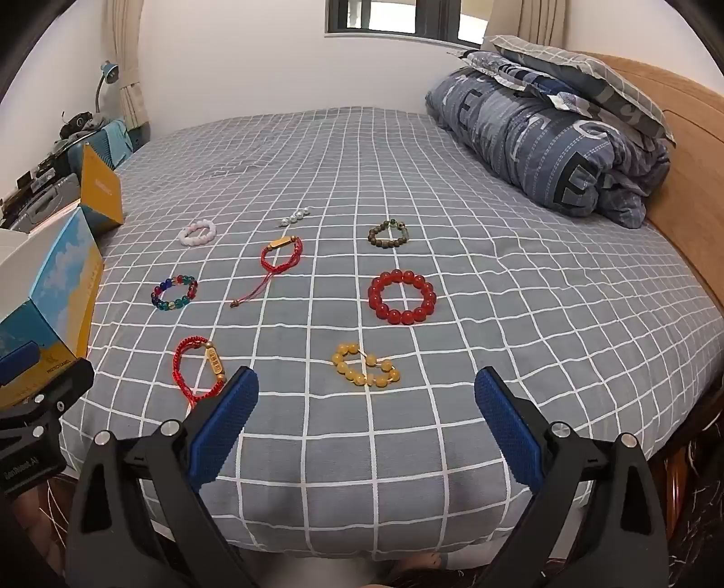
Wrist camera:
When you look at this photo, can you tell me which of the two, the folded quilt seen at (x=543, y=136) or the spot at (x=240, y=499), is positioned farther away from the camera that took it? The folded quilt seen at (x=543, y=136)
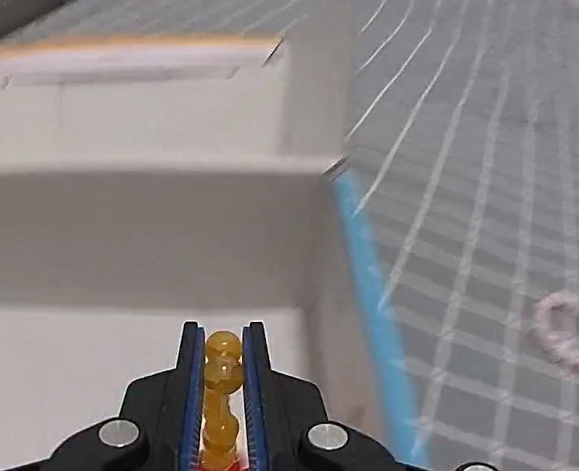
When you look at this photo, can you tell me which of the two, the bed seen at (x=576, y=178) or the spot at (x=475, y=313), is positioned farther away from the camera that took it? The bed seen at (x=576, y=178)
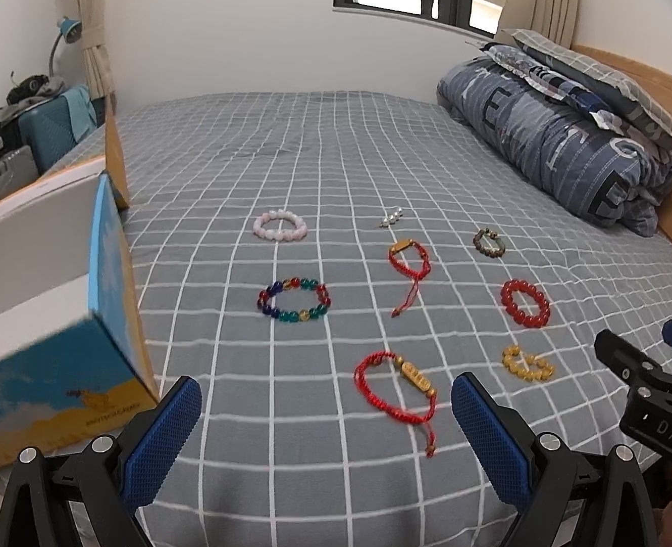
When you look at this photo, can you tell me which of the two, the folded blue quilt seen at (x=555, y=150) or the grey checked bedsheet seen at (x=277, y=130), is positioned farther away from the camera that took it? The grey checked bedsheet
